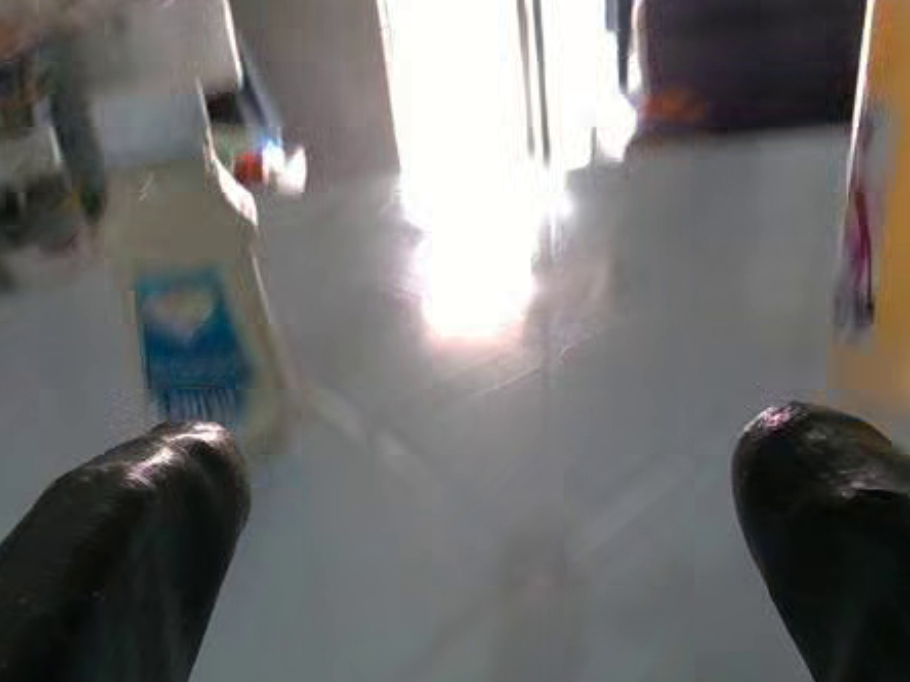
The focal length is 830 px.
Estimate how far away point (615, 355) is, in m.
0.39
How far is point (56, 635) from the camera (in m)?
0.06
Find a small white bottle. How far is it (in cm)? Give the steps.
Position in the image: (179, 232)
Opposite edges: (136, 328), (263, 295)
Apparent span = √((263 - 136)² + (328 - 295)²) = 131 px
Physical span ≈ 4.6 cm
Depth = focal length · physical span / apparent span = 830 · 4.6 / 131 = 29.1 cm
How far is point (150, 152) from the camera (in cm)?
27.0
